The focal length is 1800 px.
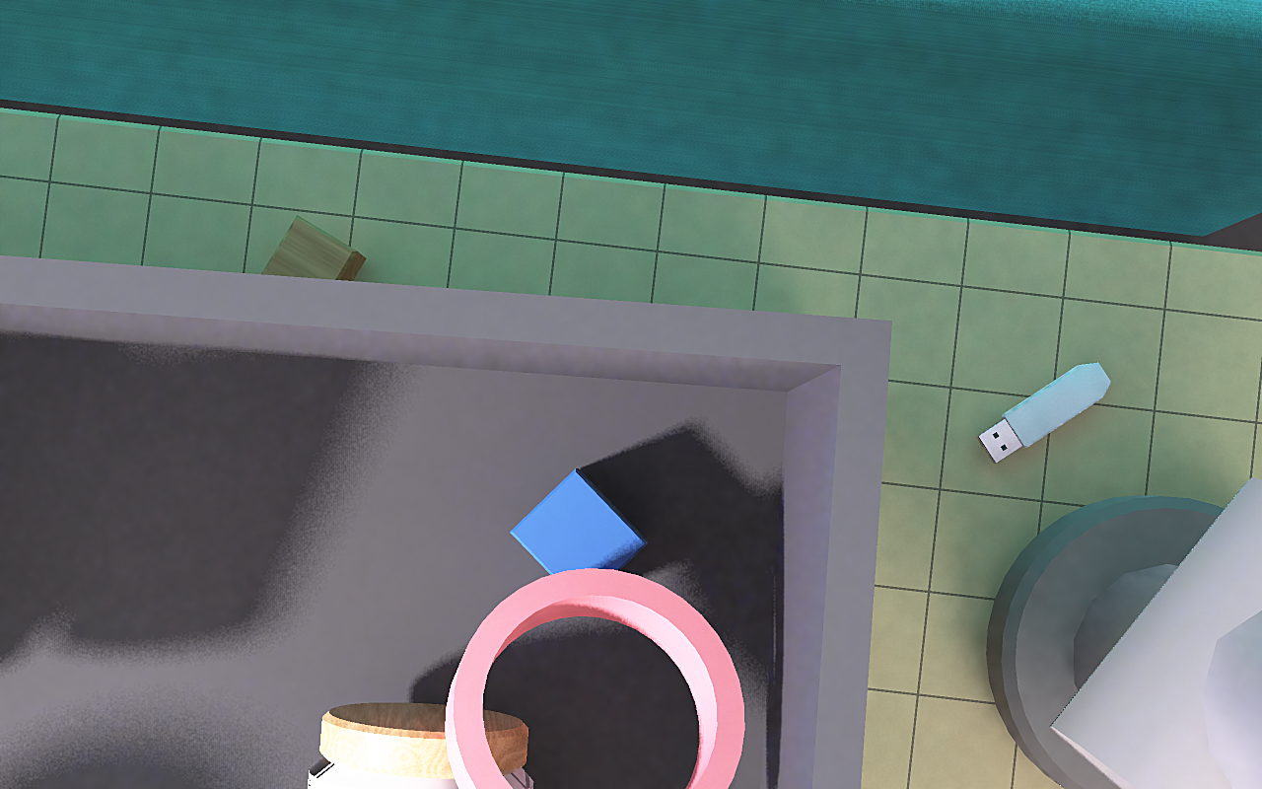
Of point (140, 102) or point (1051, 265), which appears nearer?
point (1051, 265)

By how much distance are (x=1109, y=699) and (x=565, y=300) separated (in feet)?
0.625

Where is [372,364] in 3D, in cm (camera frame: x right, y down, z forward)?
(-9.5, -1.1, 66.0)

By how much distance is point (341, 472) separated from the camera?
658 millimetres

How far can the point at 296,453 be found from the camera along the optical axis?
659 mm

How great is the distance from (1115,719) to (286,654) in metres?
0.302

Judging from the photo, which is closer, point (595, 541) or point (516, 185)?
point (595, 541)

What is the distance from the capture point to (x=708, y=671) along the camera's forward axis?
58.6 cm

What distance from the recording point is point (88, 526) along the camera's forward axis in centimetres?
65.7

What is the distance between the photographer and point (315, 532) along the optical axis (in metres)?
0.657

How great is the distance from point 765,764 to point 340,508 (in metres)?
0.179

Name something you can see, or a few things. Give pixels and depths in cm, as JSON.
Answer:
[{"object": "block", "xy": [579, 530], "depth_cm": 62.1}, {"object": "plug", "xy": [1045, 410], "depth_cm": 65.5}]

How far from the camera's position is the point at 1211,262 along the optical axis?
2.184ft

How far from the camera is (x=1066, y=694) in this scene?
624 mm

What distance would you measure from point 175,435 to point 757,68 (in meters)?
0.416

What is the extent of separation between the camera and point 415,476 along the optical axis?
2.160 ft

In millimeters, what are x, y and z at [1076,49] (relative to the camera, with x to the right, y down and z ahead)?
(207, -160, 838)

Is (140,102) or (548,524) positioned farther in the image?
(140,102)
